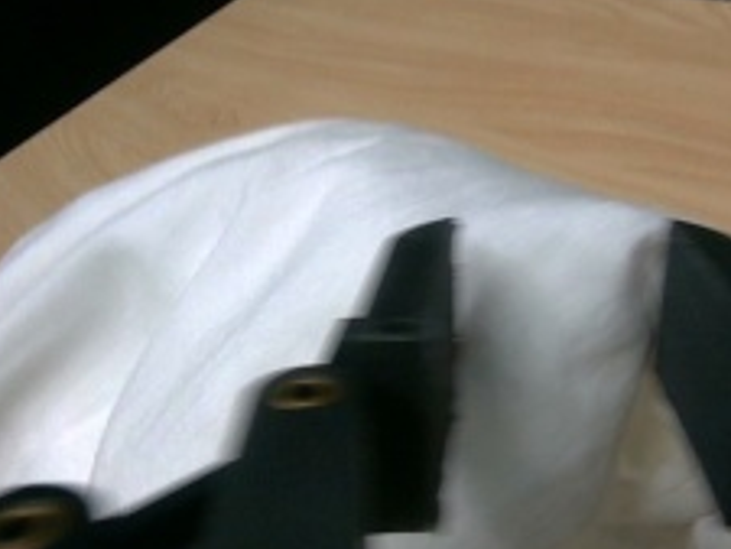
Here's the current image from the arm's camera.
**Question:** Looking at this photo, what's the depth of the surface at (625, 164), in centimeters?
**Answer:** 30 centimeters

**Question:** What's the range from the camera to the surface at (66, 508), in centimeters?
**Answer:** 7 centimeters

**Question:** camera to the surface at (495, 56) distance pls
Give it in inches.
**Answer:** 16 inches

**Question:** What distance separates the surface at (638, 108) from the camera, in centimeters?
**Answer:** 32 centimeters

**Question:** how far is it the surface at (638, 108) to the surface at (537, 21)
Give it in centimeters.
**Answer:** 12 centimeters

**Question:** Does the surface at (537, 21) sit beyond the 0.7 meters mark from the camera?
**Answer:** No

